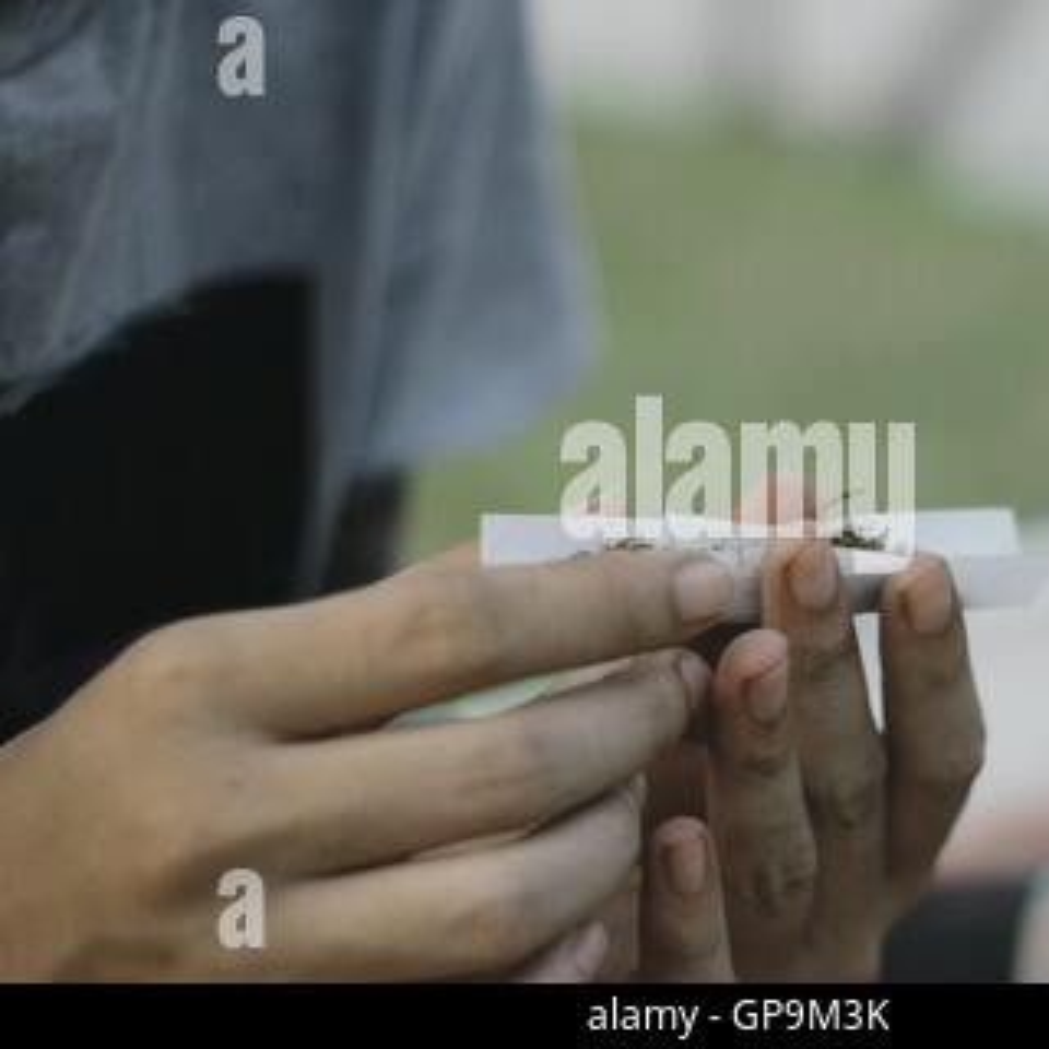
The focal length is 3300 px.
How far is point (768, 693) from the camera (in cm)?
59.4
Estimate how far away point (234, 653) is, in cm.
54.6
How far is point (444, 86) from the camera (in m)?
0.765
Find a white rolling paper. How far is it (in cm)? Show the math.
Pixel: (745, 549)
Endpoints: (483, 535), (1040, 562)
Size in pixels = sqrt((1040 - 483)^2 + (562 - 535)^2) = 558 px
Physical size: about 10.3 cm
Depth = focal length * physical size / size in pixels = 3300 * 10.3 / 558 = 60.9 cm
